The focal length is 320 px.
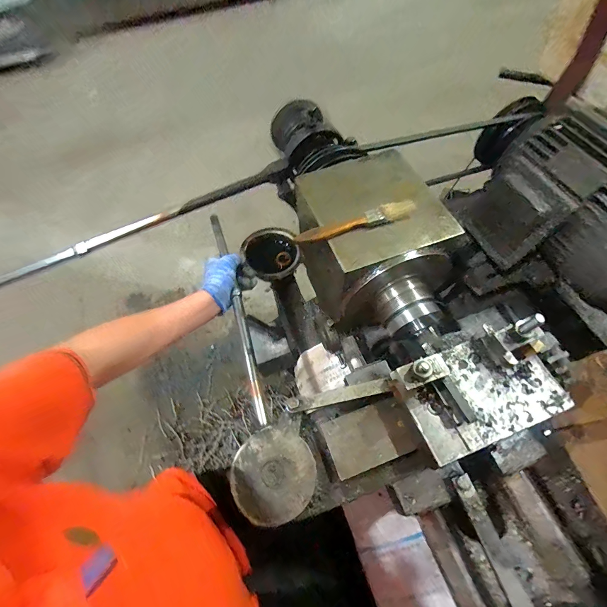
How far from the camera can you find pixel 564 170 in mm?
458

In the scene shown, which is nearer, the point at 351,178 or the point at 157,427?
the point at 351,178

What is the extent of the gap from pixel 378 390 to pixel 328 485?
130mm

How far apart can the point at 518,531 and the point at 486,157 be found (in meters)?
0.61

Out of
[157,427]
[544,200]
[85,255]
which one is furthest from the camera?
[157,427]

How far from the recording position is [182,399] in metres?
1.32

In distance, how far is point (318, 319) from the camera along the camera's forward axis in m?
0.67

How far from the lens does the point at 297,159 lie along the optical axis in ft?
1.82

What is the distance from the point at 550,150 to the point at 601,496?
51.5 centimetres

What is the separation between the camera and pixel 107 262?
58.1 centimetres

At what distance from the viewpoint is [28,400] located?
0.26 m

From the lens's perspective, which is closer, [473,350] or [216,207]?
[473,350]

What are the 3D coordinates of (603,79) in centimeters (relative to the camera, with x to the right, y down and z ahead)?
(55.2, -41.3, 58.3)

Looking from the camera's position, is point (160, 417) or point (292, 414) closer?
point (292, 414)

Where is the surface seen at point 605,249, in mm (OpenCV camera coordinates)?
(412, -74, 432)

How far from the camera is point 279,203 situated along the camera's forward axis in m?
0.65

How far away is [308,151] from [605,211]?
44.2 cm

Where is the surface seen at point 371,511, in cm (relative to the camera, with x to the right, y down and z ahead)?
(10.0, 30.8, 47.1)

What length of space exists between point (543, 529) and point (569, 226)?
0.39m

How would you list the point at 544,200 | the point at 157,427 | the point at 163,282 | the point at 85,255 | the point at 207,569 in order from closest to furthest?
1. the point at 207,569
2. the point at 544,200
3. the point at 85,255
4. the point at 163,282
5. the point at 157,427

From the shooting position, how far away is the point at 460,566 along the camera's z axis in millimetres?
354

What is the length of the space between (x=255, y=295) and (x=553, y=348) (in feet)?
1.75

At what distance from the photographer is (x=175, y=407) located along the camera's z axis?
130.0 centimetres
